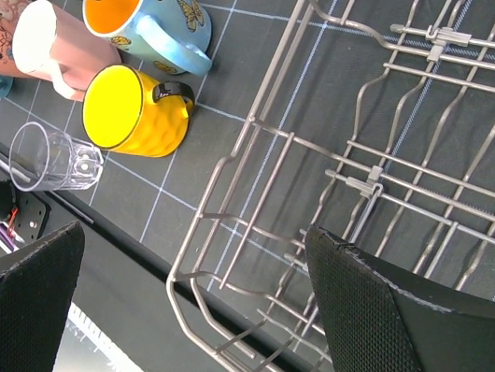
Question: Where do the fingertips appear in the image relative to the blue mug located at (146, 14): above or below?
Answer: below

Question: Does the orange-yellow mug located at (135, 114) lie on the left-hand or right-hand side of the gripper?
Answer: left

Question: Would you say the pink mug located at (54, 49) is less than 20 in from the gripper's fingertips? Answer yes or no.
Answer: yes

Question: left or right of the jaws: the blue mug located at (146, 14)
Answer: left

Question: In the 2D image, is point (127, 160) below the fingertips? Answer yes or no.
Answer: no

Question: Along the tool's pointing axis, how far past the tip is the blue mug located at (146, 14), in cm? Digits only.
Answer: 23.6

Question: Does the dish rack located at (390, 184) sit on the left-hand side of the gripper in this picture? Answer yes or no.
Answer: no

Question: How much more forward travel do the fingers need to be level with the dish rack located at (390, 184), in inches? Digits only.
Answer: 4.2

